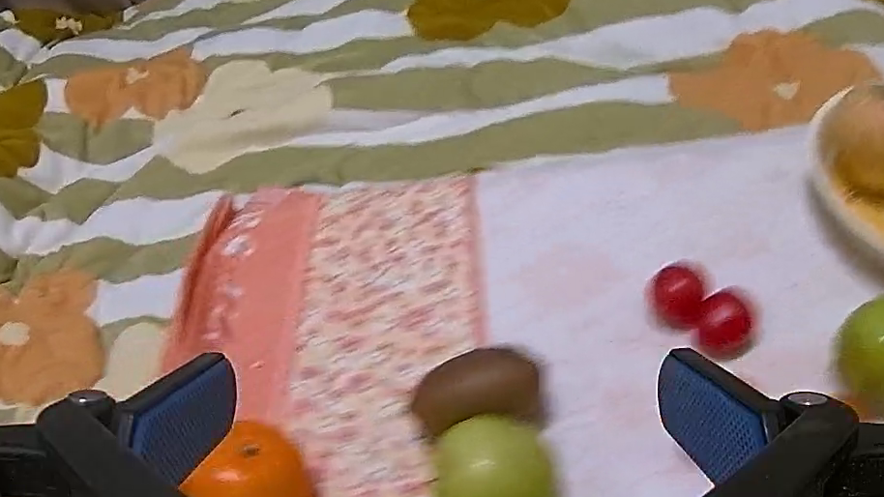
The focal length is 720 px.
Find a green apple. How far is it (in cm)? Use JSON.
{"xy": [493, 461], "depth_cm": 27.2}
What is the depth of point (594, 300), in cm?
38.5
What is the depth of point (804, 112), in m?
0.746
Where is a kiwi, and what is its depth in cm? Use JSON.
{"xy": [493, 378], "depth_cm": 31.1}
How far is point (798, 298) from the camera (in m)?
0.355
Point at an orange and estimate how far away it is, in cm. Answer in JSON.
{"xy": [251, 482], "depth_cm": 28.5}
